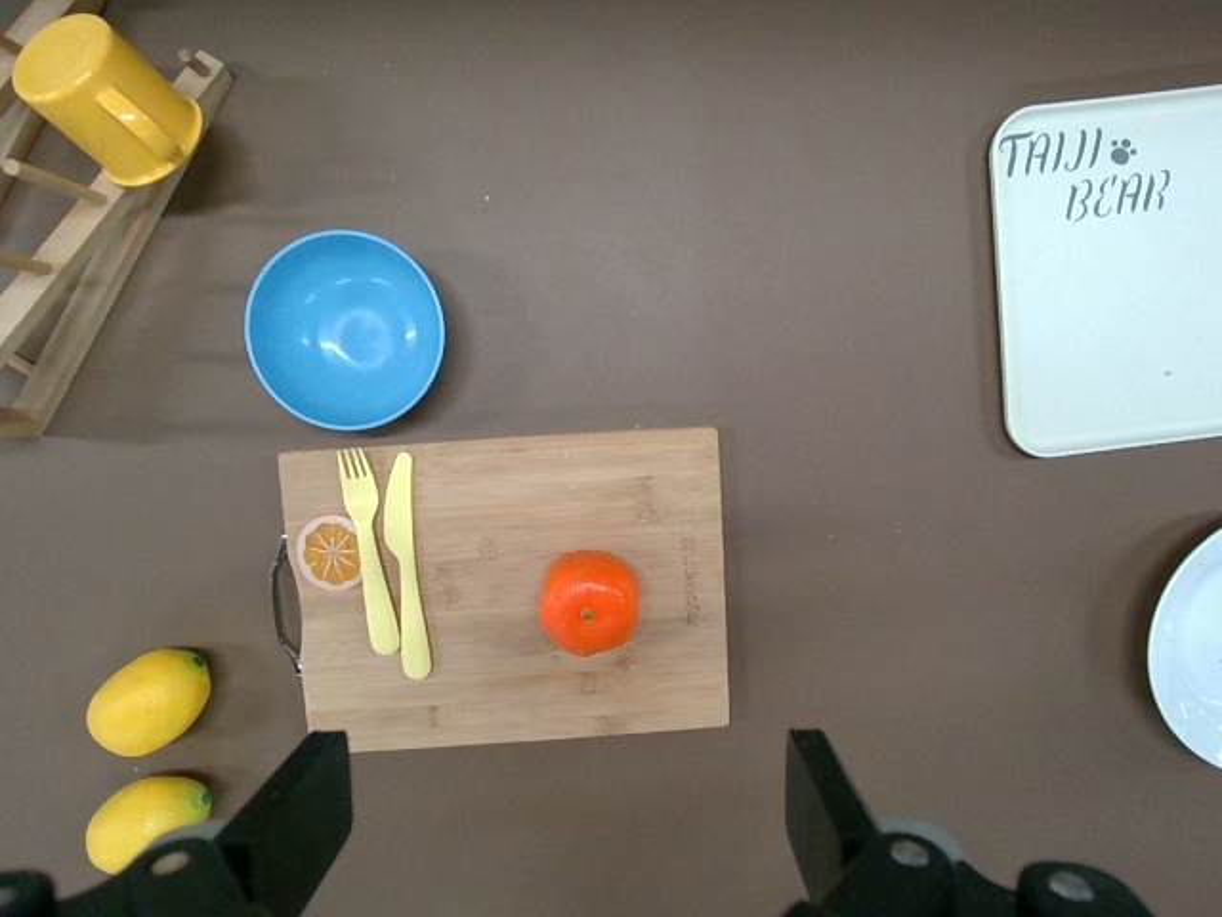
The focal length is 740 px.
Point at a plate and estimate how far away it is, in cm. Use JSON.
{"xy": [1104, 182], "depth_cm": 56.5}
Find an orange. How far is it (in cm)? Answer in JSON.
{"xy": [592, 591], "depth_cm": 50.9}
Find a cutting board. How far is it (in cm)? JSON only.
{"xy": [503, 505], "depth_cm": 55.8}
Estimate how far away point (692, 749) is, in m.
0.597
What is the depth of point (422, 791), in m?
0.592
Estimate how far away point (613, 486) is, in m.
0.559
